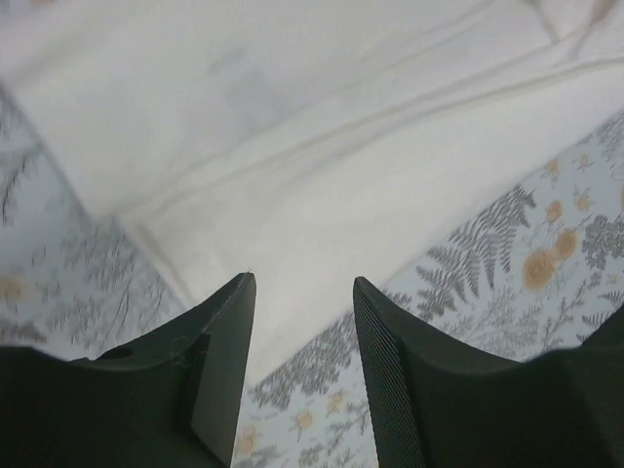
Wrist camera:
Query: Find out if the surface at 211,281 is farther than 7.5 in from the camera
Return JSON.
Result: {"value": true}
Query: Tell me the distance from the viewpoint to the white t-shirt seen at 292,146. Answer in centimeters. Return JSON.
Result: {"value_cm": 25.5}
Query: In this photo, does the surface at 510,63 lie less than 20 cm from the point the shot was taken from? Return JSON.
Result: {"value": false}
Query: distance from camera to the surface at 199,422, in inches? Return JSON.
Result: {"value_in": 3.0}
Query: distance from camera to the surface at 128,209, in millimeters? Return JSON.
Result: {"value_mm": 225}
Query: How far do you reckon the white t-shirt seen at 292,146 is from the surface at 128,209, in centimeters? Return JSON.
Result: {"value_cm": 11.0}
